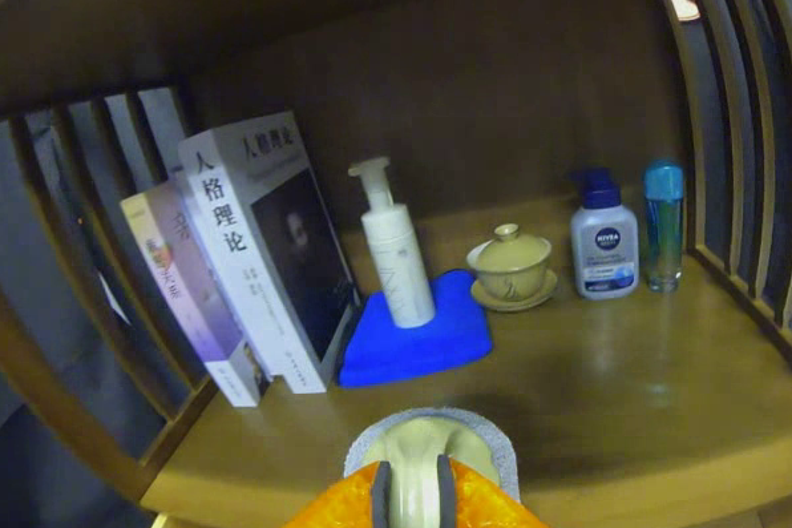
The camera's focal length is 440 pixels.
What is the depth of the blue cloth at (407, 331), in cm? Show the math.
Physical span: about 13.0 cm
Opposite edges: (346, 350), (482, 310)
Span in pixels = sqrt((482 - 346)^2 + (350 - 310)^2) = 142 px
Distance from the camera = focal length * physical span / span in pixels = 440 * 13.0 / 142 = 40.3 cm
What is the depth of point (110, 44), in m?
0.192
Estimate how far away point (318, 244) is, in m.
0.408
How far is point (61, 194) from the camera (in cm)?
24.9
